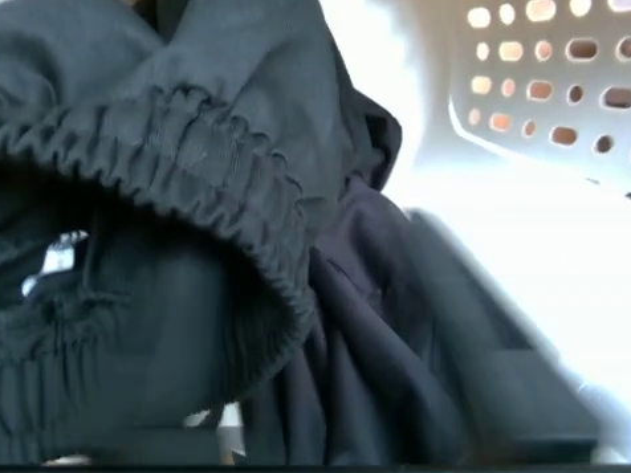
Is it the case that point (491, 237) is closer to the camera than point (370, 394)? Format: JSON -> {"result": false}
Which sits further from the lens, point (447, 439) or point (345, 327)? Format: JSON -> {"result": "point (345, 327)"}
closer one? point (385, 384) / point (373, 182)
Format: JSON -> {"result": "point (385, 384)"}
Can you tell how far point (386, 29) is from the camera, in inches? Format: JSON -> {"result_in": 17.1}
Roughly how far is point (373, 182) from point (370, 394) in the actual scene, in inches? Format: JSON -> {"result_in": 10.2}
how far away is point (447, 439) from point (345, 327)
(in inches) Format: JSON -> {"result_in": 3.4}
